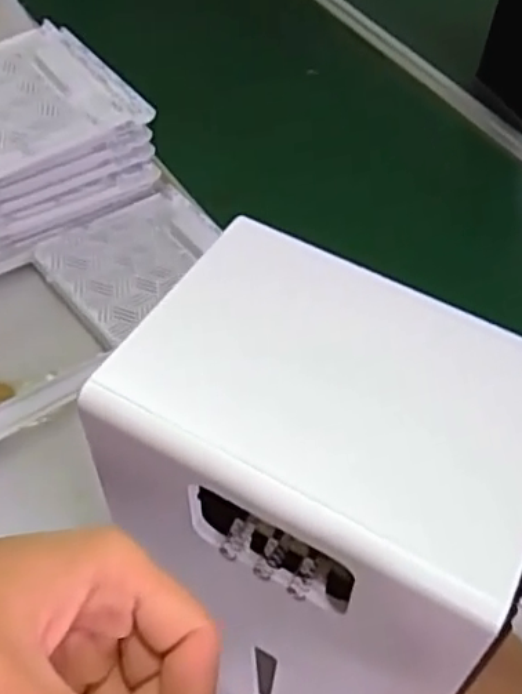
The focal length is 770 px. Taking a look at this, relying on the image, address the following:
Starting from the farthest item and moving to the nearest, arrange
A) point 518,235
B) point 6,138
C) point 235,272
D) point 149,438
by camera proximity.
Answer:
point 518,235 > point 6,138 > point 235,272 > point 149,438

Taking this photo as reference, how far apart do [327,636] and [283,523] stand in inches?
3.70

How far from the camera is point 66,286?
821 millimetres

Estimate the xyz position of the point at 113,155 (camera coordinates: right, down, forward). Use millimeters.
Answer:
(-158, -209, 843)

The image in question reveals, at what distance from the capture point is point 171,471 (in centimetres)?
35.1

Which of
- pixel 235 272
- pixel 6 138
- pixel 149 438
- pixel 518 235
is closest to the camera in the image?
pixel 149 438

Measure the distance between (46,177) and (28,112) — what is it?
71 mm

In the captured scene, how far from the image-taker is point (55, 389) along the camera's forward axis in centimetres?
73.4

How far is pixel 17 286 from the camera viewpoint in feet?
2.724

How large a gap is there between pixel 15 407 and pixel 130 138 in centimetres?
31.0

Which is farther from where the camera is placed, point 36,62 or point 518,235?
point 518,235

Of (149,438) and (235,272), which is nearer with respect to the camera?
(149,438)

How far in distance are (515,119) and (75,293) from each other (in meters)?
0.644

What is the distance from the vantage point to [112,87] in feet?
2.737

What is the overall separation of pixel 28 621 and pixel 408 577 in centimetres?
13.9

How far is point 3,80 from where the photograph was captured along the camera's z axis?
0.826m

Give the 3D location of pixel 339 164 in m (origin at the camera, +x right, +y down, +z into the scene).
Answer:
(0.130, -0.307, 1.271)

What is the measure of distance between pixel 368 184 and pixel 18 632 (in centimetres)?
107.6

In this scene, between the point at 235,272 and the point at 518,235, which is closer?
the point at 235,272

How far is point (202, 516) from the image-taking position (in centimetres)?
39.0

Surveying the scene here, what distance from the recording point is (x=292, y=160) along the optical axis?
1317mm

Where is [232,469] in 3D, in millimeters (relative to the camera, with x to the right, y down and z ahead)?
(-11, 51, 335)

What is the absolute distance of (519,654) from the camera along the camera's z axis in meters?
0.582
